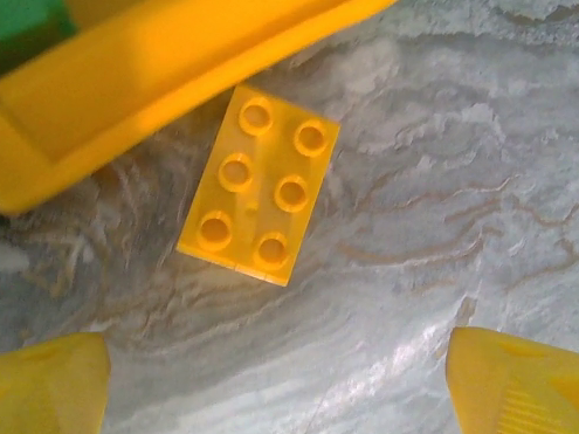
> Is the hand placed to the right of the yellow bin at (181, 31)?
Yes.
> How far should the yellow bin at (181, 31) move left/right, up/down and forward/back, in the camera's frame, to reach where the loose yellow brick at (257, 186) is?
Right 0.016 meters, down 0.034 meters and forward 0.025 meters.
